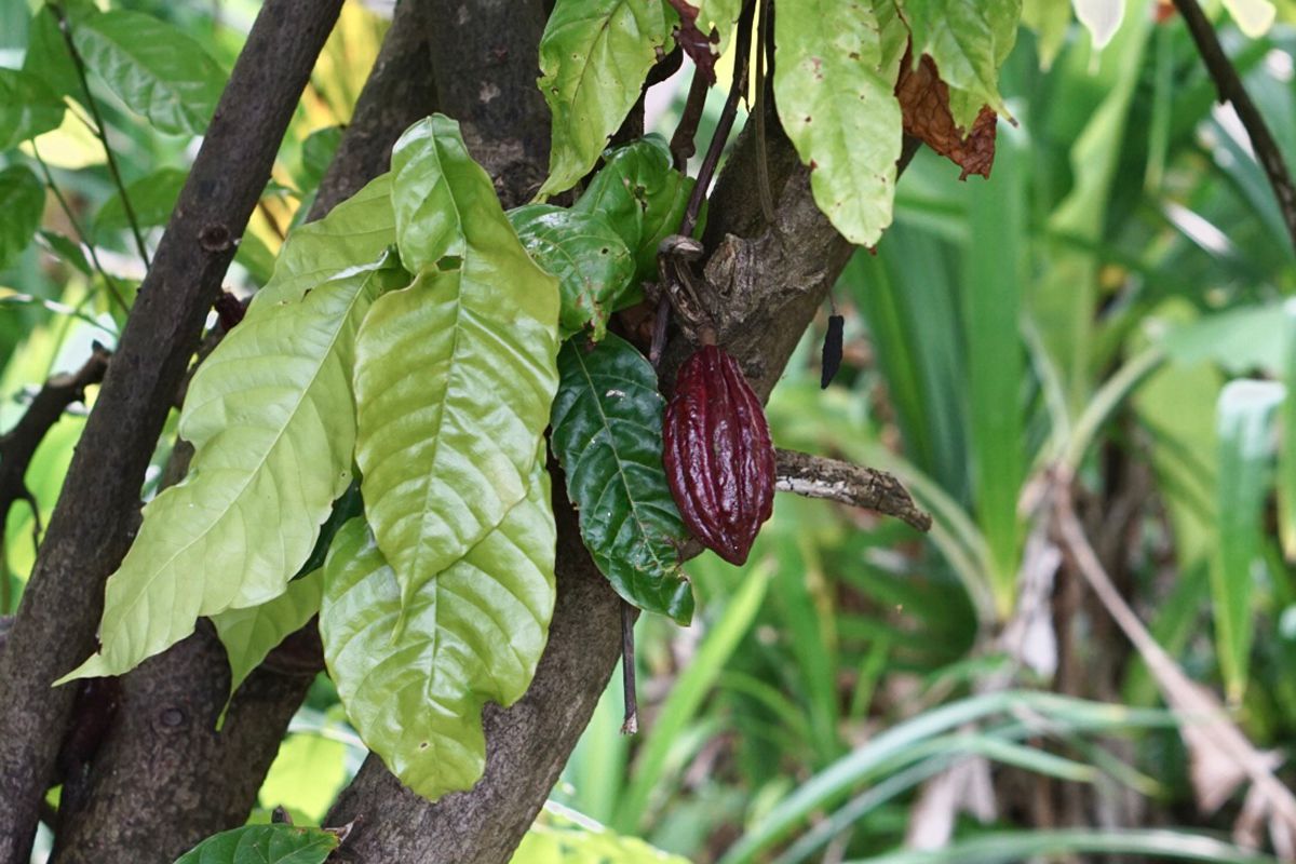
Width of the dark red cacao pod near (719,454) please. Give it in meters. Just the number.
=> 0.071
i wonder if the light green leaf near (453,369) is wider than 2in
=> yes
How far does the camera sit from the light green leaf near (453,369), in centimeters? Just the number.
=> 121.1
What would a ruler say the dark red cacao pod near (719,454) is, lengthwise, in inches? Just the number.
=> 5.6
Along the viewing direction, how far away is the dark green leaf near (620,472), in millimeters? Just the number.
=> 1334
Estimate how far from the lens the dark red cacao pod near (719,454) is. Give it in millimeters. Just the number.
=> 1313
